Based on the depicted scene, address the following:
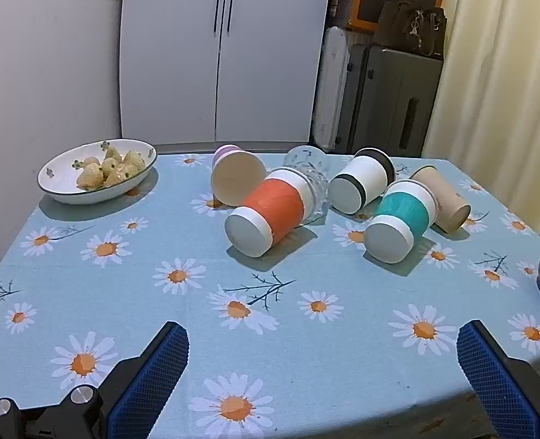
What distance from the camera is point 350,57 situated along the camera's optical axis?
132.2cm

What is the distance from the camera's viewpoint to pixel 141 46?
139.3 centimetres

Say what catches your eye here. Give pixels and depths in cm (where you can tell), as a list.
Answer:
- brown paper cup [443,200]: 41.0 cm
- orange-sleeved cup [269,216]: 34.2 cm
- teal-sleeved cup [400,222]: 34.0 cm
- black-banded white cup [359,186]: 42.4 cm
- pink-based cup [236,175]: 43.5 cm
- clear glass [307,169]

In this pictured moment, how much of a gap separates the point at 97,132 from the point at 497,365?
1.556 meters

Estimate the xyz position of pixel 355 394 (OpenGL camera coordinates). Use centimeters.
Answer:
(6.1, -13.3, -22.5)

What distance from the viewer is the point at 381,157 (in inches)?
18.24

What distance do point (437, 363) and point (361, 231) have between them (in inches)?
8.18

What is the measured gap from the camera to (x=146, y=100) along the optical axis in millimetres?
1538

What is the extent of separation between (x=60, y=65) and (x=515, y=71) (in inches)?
61.10

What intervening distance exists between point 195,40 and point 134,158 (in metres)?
1.213

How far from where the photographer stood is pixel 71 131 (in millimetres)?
1043

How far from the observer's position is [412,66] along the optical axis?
1.130 meters

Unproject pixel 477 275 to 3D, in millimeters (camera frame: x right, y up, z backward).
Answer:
(247, -67, -346)

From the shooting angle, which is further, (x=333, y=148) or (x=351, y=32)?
(x=333, y=148)

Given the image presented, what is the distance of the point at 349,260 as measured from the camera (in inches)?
14.43

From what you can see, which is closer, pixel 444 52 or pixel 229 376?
pixel 229 376

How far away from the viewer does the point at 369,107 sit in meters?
1.233

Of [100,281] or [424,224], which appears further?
[424,224]
